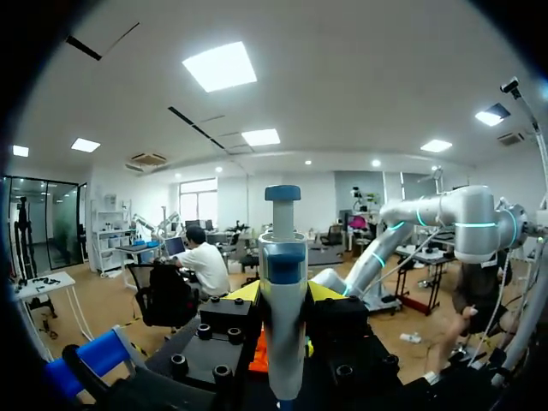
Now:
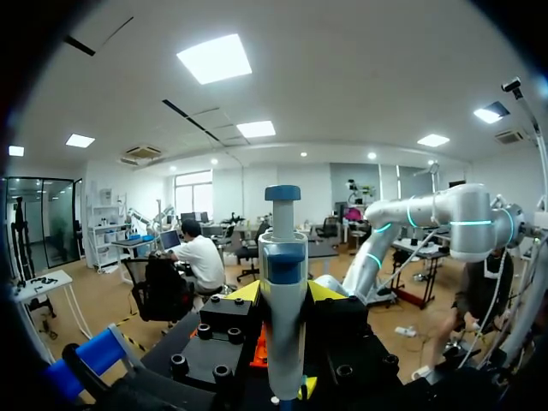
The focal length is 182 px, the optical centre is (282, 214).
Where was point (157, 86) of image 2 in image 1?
[162, 94]
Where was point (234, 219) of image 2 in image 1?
[238, 227]
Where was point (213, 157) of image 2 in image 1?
[218, 165]
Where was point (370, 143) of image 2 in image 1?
[374, 151]
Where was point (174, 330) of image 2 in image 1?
[177, 335]
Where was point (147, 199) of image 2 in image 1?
[152, 205]
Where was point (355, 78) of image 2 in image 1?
[358, 85]
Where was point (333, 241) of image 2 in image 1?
[338, 249]
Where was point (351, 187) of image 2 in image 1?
[356, 195]
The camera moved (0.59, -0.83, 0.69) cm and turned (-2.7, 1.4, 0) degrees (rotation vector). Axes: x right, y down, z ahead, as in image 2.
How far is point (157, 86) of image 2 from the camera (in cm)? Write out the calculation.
Same point in image 1: (162, 94)
Lens distortion: too large to triangulate
Estimated depth: about 126.9 cm
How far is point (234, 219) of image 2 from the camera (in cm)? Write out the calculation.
Same point in image 1: (238, 227)
Lens distortion: small
With the camera's turn undone = (238, 227) rotated by (2.7, -1.4, 0) degrees = (233, 218)
Disparity in x = 233 - 234 = -1 px, too small to triangulate
Estimated depth: about 432.8 cm
